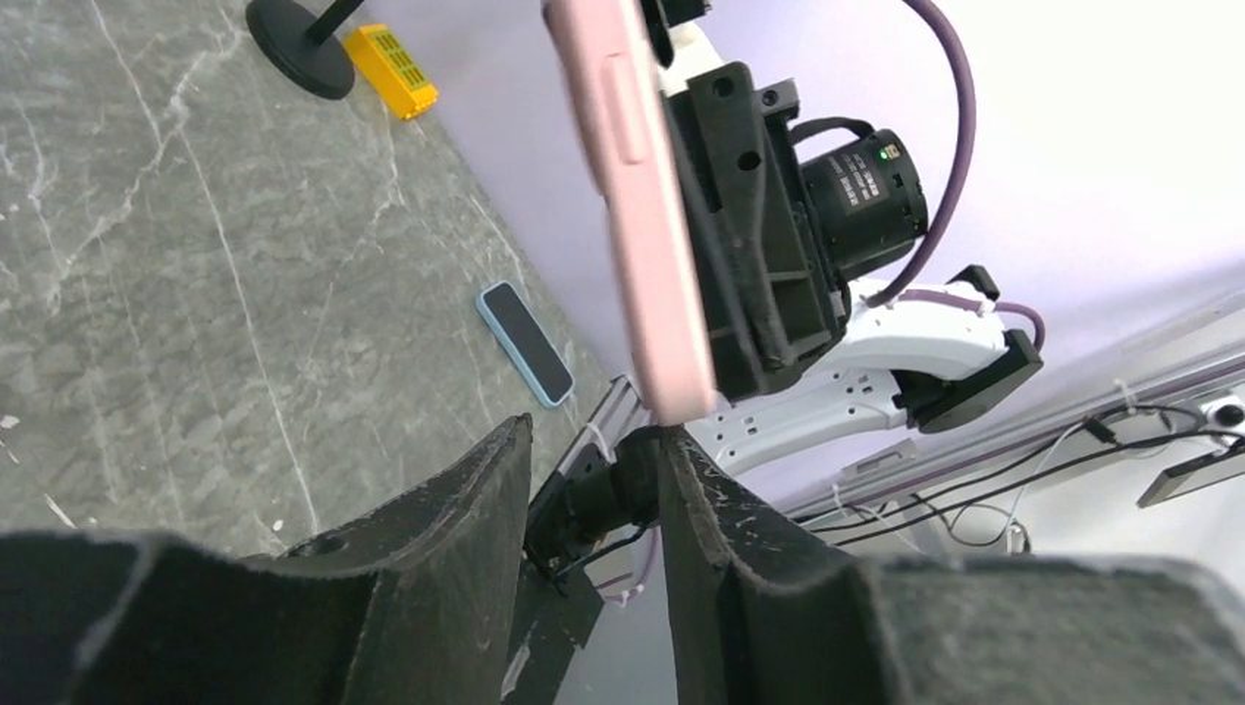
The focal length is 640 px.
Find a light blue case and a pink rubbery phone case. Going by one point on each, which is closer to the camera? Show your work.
Light blue case: at (523, 341), depth ≈ 71.8 cm
Pink rubbery phone case: at (646, 222), depth ≈ 10.7 cm
Compare the depths: 10.7 < 71.8
Closer to the camera: pink rubbery phone case
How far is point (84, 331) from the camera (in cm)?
35.2
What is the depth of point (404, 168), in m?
0.69
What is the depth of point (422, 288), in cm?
62.5
